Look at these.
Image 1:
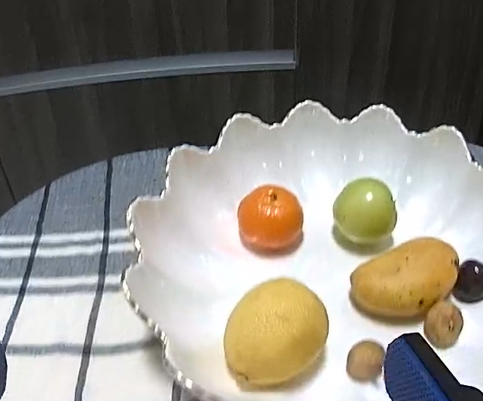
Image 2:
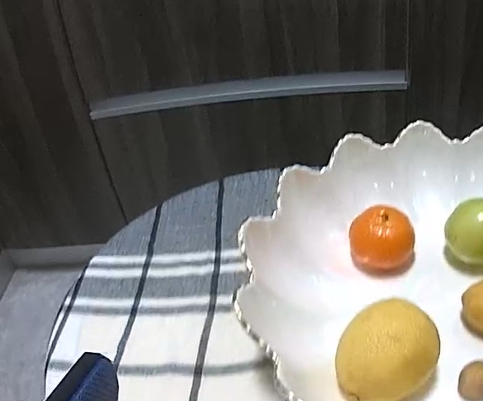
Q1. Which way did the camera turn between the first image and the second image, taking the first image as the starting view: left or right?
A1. Left

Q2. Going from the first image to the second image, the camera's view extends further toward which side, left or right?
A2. Left

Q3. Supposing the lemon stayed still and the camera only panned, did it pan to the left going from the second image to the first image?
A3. No

